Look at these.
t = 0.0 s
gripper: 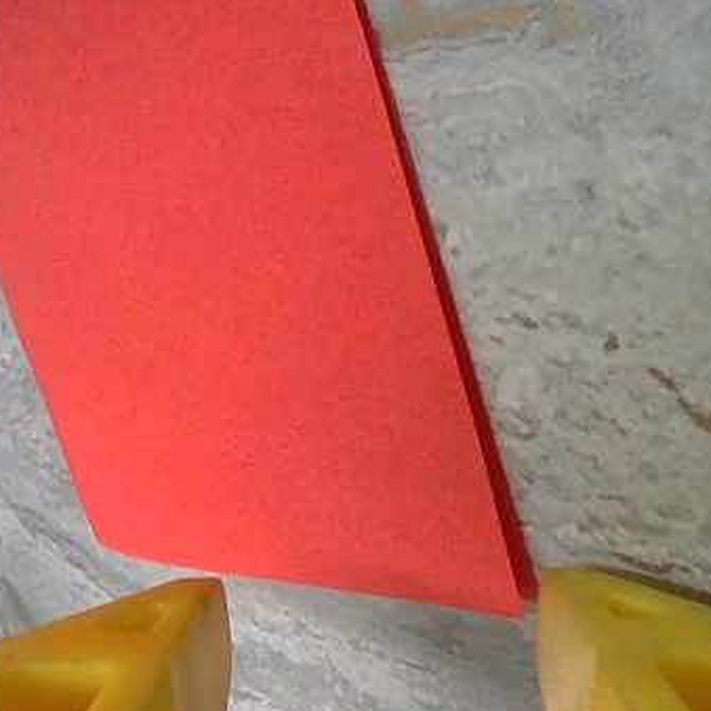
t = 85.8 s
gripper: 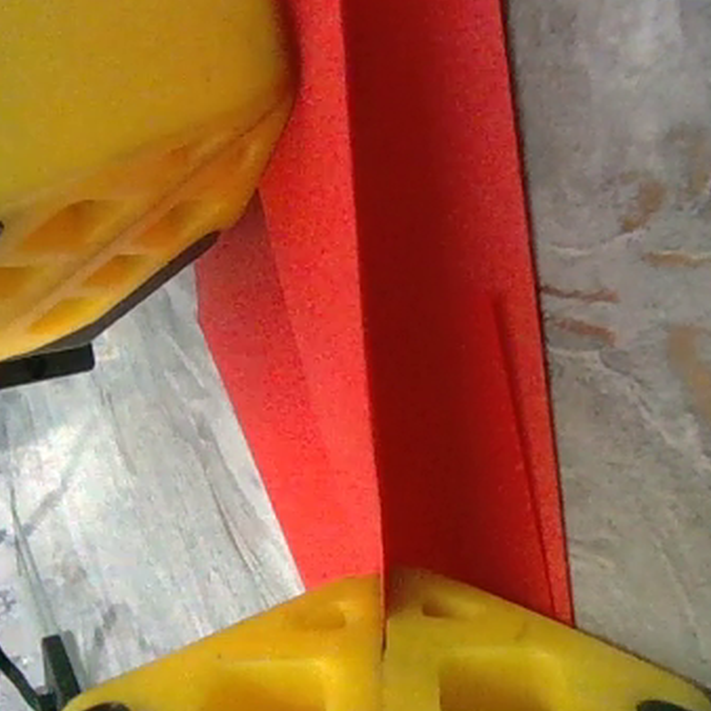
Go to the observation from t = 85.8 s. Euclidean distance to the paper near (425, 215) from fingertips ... 4.5 cm
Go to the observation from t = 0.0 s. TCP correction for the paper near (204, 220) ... left: 2.4 cm, up: 3.4 cm
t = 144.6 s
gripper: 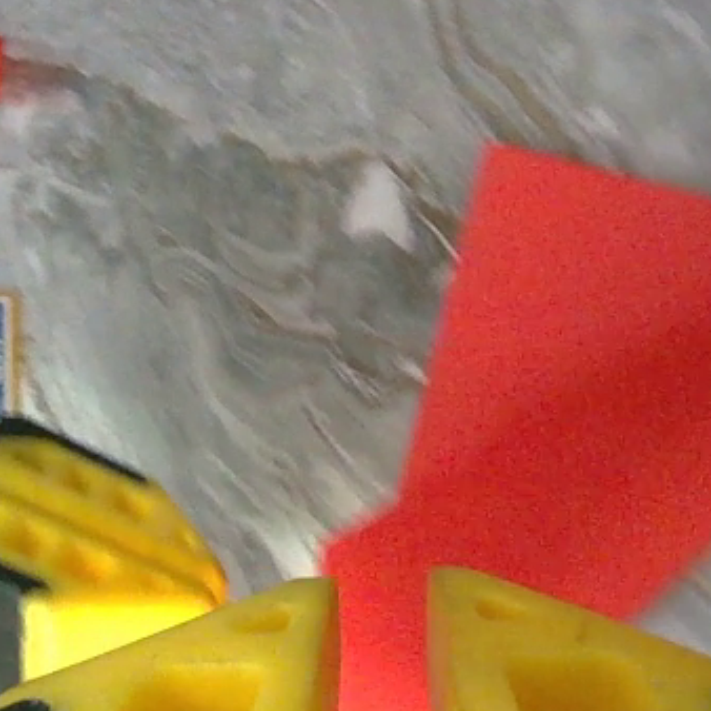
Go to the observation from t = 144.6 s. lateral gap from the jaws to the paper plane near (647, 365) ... right: 4.4 cm
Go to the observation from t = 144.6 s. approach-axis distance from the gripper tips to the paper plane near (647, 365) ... 4.8 cm
